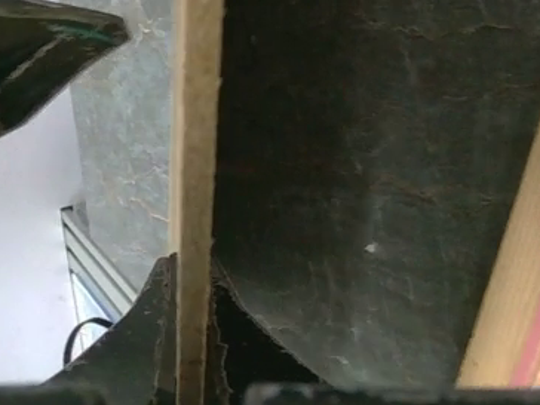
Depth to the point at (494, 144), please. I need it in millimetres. 199 mm
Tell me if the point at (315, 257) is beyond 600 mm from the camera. no
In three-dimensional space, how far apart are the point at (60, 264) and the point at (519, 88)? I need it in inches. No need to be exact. 23 in
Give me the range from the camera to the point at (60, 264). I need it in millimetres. 692 mm
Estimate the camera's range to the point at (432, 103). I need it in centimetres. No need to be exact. 22 cm
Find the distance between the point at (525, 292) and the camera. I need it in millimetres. 190 mm
